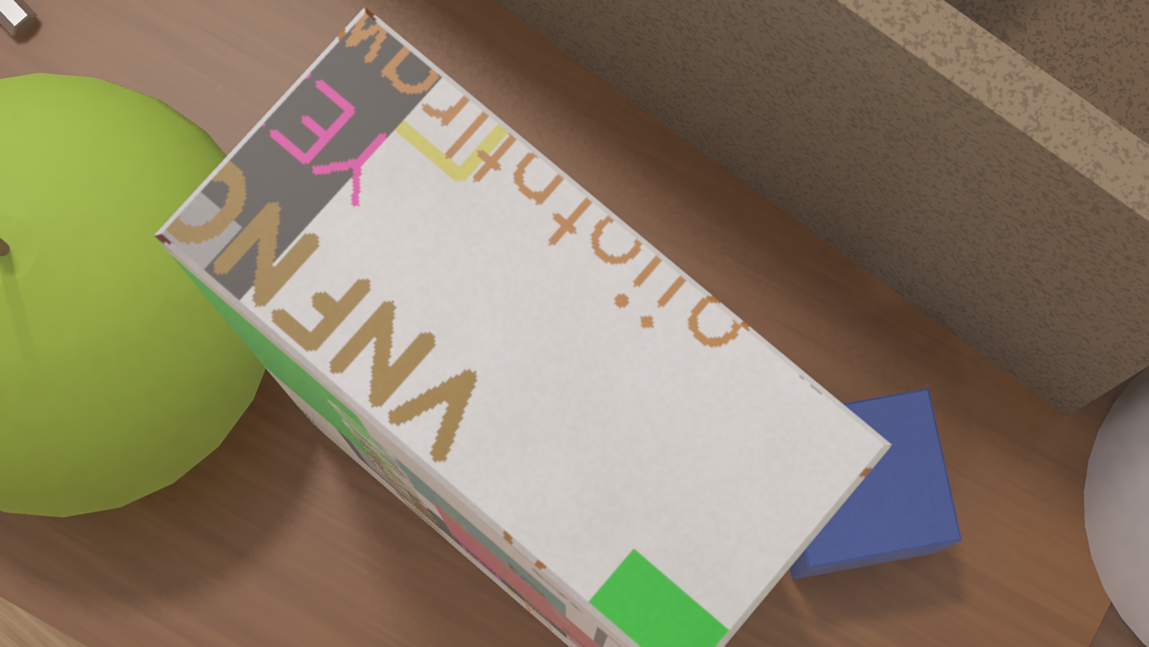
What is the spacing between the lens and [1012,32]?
17.26 inches

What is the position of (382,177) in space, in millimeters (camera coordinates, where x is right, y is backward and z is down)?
(-24, -262, -18)

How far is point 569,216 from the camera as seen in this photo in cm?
26.1

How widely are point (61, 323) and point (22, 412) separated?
17mm

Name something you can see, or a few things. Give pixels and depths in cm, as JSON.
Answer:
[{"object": "box", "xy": [514, 355], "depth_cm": 25.8}]

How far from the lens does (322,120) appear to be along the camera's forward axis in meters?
0.264

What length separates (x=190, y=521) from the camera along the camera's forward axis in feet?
1.382

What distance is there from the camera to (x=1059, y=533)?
421 millimetres

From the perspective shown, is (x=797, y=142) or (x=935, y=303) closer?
(x=797, y=142)

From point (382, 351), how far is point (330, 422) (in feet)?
0.311

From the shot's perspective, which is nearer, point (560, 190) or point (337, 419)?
point (560, 190)

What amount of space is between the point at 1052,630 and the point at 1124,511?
3.8 centimetres

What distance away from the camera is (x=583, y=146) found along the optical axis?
43.7 cm

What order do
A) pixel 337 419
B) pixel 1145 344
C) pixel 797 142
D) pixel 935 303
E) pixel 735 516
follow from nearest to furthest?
1. pixel 735 516
2. pixel 337 419
3. pixel 1145 344
4. pixel 797 142
5. pixel 935 303

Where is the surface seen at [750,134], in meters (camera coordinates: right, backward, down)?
(0.034, -0.404, -0.037)

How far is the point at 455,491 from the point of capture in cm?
25.5

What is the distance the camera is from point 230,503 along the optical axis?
1.384 feet

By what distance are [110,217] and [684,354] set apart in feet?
0.455
